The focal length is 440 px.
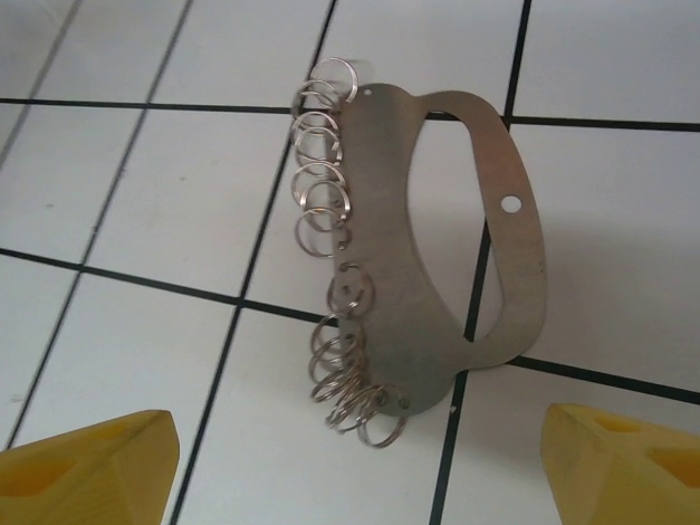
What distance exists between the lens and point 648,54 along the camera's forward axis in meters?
0.181

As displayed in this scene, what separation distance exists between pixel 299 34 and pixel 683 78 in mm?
179

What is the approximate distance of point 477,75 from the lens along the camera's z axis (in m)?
0.201

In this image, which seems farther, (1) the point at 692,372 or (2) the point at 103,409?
(2) the point at 103,409

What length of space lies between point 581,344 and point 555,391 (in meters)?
0.019

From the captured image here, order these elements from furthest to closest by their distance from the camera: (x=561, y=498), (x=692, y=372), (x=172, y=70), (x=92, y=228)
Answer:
(x=172, y=70)
(x=92, y=228)
(x=692, y=372)
(x=561, y=498)

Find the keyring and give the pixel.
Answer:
[399, 241]

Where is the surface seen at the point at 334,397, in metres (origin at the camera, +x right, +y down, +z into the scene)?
(-0.006, 0.053, 0.173)

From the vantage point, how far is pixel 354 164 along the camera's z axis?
0.203 m

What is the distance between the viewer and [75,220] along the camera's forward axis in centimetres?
24.3

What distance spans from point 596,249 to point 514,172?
0.044 metres

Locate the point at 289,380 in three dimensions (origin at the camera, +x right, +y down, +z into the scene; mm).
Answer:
(-25, 48, 180)

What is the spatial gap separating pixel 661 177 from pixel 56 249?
0.290 metres

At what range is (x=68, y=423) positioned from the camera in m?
0.203

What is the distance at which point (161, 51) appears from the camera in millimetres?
267

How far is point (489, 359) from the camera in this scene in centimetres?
16.1

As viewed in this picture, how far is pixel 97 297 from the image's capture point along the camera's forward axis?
0.222 m

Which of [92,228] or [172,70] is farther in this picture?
[172,70]
